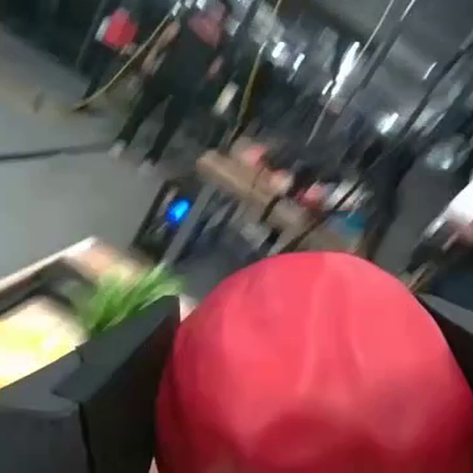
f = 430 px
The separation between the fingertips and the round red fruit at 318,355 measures 37 mm.
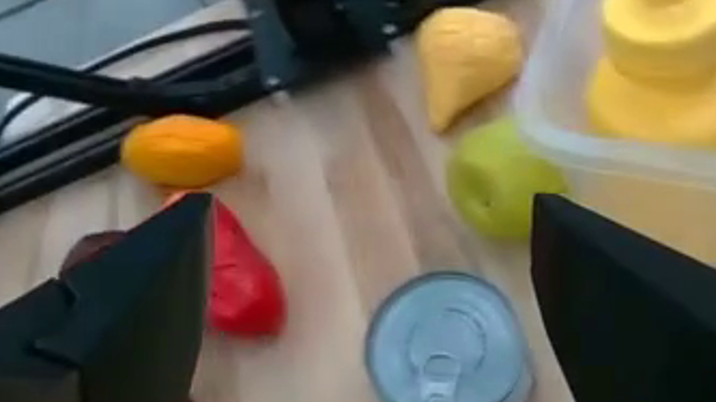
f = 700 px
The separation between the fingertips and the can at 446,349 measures 290 mm.
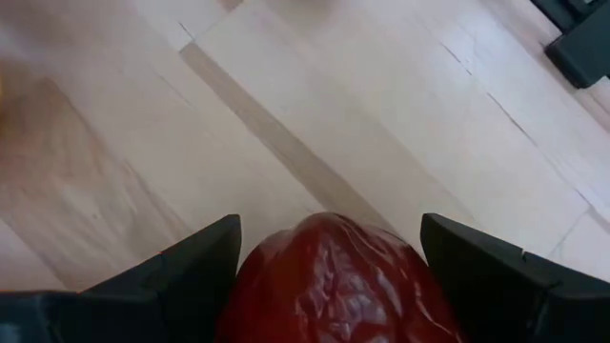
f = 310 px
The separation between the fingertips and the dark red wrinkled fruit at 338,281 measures 39 mm.
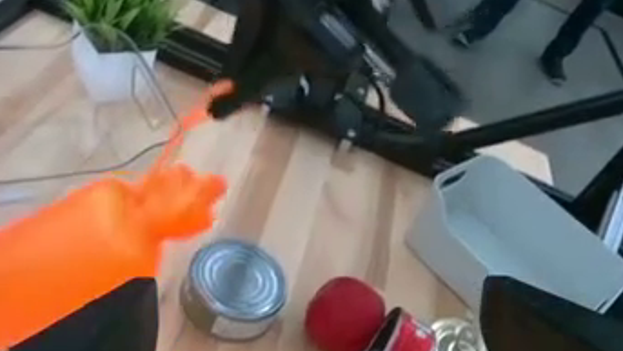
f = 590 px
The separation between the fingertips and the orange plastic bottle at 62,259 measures 264 mm.
